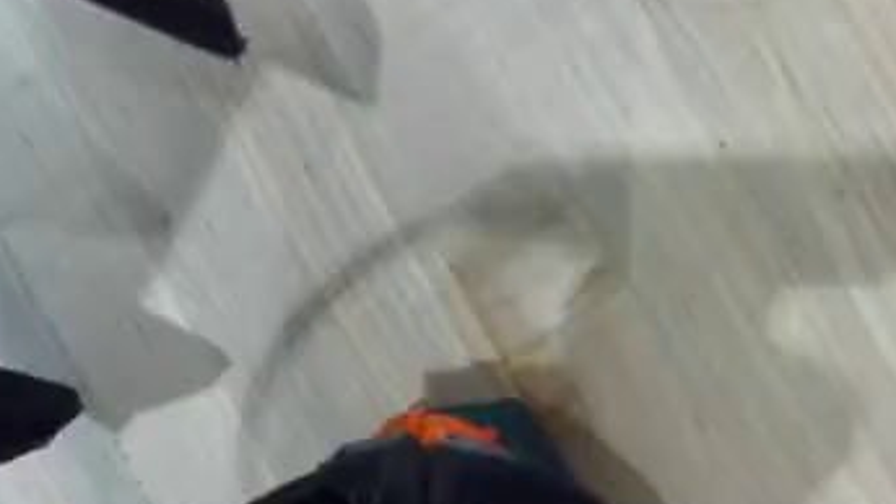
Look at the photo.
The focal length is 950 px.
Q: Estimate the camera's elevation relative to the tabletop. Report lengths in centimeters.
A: 31.5 centimeters
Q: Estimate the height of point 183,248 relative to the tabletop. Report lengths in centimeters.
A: 0.0 centimeters
